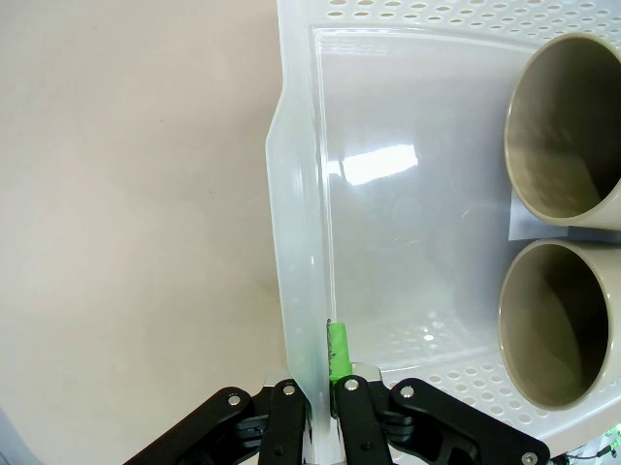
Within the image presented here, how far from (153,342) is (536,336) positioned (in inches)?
9.89

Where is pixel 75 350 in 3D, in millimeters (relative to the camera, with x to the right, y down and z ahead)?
(-200, 96, 242)

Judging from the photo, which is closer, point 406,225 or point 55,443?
point 406,225

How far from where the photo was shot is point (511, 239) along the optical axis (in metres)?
0.180

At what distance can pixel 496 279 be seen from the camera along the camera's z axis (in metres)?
0.187

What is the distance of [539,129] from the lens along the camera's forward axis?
5.96 inches

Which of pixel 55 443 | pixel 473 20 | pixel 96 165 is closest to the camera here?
pixel 473 20

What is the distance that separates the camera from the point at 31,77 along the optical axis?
0.178 metres

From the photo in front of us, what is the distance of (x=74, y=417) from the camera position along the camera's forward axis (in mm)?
272

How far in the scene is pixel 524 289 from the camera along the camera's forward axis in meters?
0.166

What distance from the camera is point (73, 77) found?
178 millimetres

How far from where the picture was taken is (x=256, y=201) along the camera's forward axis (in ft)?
0.645

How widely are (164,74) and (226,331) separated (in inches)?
6.55

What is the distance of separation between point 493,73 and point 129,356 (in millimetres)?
307

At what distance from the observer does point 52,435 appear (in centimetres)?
29.1

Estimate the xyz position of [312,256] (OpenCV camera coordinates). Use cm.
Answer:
(0.1, 0.5, 9.9)

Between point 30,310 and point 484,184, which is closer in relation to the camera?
point 484,184

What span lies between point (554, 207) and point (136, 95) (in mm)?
238

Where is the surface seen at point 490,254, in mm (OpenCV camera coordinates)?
(103, 10, 184)

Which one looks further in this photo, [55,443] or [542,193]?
[55,443]

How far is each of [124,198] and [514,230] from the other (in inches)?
9.31

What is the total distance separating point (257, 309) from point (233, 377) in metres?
0.059

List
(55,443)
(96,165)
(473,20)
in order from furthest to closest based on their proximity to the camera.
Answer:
(55,443)
(96,165)
(473,20)
